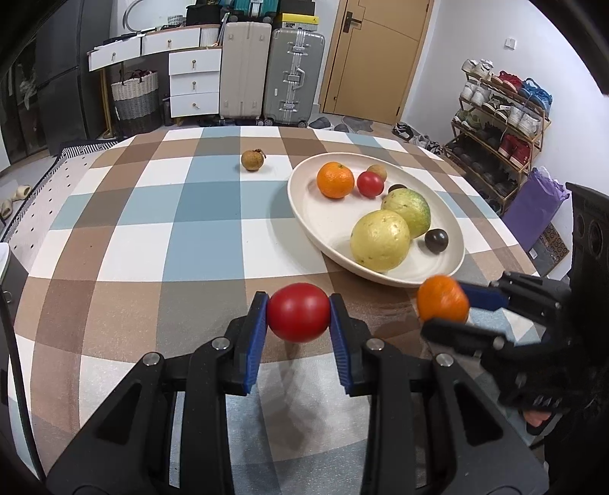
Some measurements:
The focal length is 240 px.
**How wide does the orange near (335, 179) measure? In millimetres, please.**
39 millimeters

**Estimate depth: the orange near (335, 179). In millimetres, please.**
231 millimeters

**Who's farther from the camera here, the red tomato near (299, 308) or the plate?**
The plate

